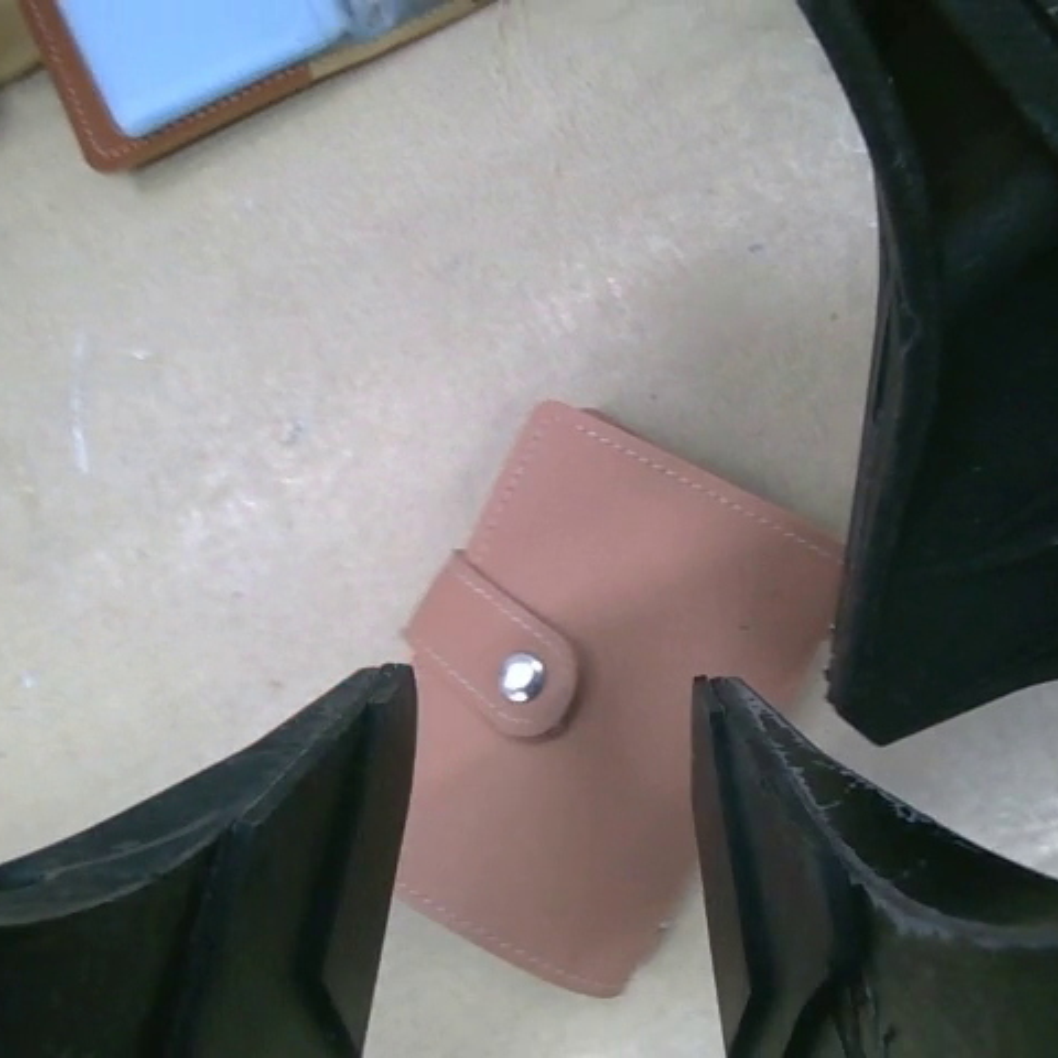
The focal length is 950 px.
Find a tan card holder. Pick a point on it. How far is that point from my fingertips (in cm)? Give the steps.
Where the fingertips would meet: pixel (549, 693), depth ≈ 14.8 cm
Tan card holder: pixel (635, 578), depth ≈ 19.4 cm
Ahead = object depth - fingertip depth = 19.4 - 14.8 = 4.6 cm
Right of the fingertips ≈ 1.5 cm
Down from the fingertips ≈ -1.6 cm
Straight-line distance = √(ahead² + right² + down²) = √(4.6² + 1.5² + (-1.6)²) = 5.1 cm
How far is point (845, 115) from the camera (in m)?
0.222
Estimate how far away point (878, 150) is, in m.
0.090
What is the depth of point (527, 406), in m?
0.224
